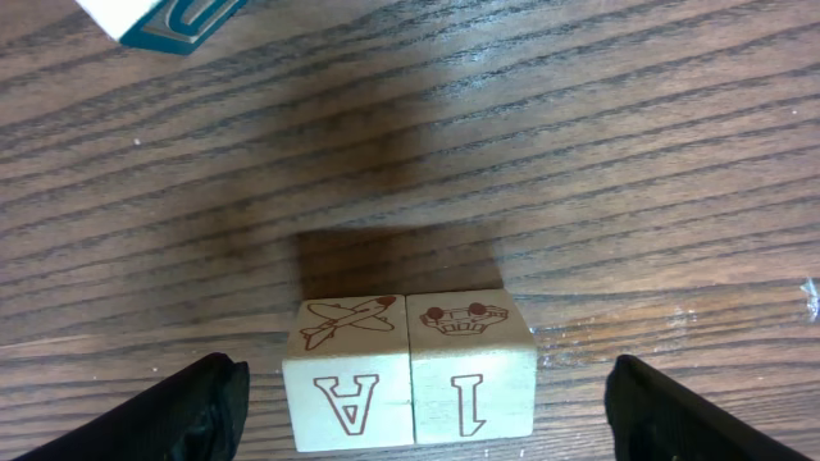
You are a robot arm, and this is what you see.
Operator: Camera distance of the red drawing near (x=356, y=315)?
a) 7 centimeters
b) 19 centimeters
c) 11 centimeters
Robot: c) 11 centimeters
Operator: Camera distance of the blue-lettered cube near (x=167, y=26)?
a) 27 centimeters
b) 4 centimeters
c) 15 centimeters
d) 8 centimeters
Robot: d) 8 centimeters
Operator: Looking at the gripper, is the blue-lettered cube near (x=167, y=26) off to its left or its right?
a) left
b) right
Robot: a) left
Operator: Looking at this frame, should the TCP go left to align with the red drawing near (x=356, y=315)?
a) No
b) Yes
Robot: b) Yes
